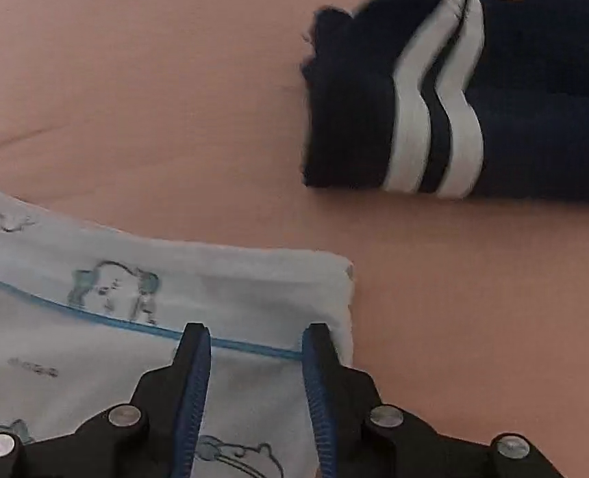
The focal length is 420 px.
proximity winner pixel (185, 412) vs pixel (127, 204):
Pixel (185, 412).
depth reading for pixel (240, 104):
6 inches.
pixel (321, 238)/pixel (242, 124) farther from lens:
Pixel (242, 124).
